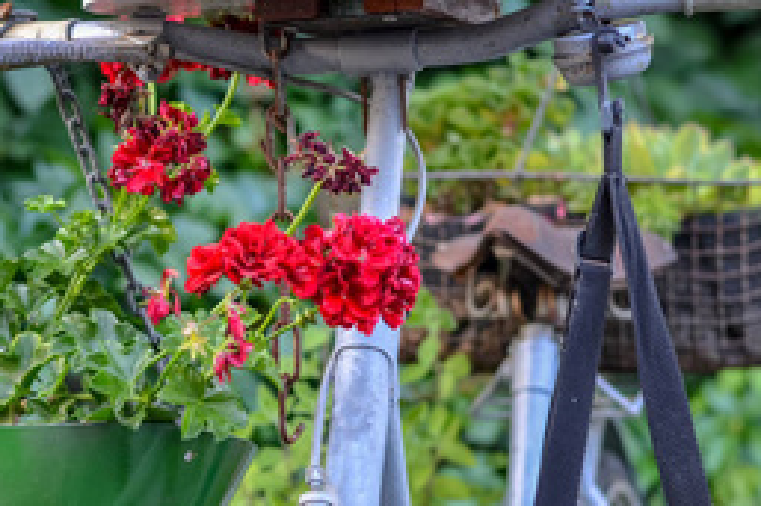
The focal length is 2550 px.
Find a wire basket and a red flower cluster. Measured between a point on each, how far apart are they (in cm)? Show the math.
Wire basket: pixel (712, 282), depth ≈ 215.8 cm
Red flower cluster: pixel (321, 267), depth ≈ 135.8 cm
Offset across the image ≈ 36.0 cm
Depth offset = 215.8 − 135.8 = 80.0 cm
Straight-line distance = √(offset across the image² + depth offset²) = √(36.0² + 80.0²) = 87.7 cm
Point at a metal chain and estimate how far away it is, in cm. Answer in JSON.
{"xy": [99, 187], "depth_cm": 152.0}
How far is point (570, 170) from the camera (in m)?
2.20
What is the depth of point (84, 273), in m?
1.47
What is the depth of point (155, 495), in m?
1.39
